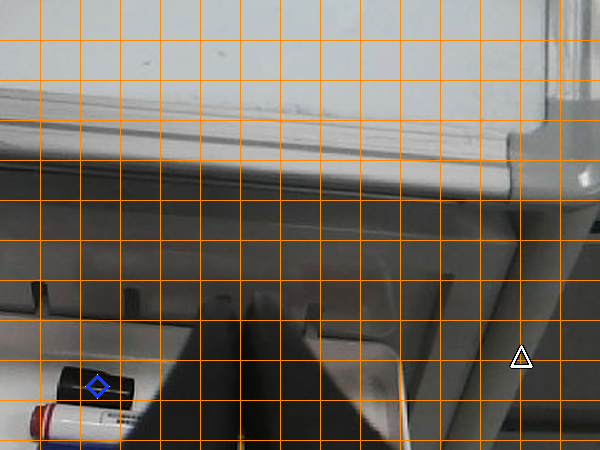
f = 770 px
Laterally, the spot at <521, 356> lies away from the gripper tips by 5 in to the right.
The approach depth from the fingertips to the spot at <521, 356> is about 7 in.
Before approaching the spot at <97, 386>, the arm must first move 2 in to the left and 6 in down.
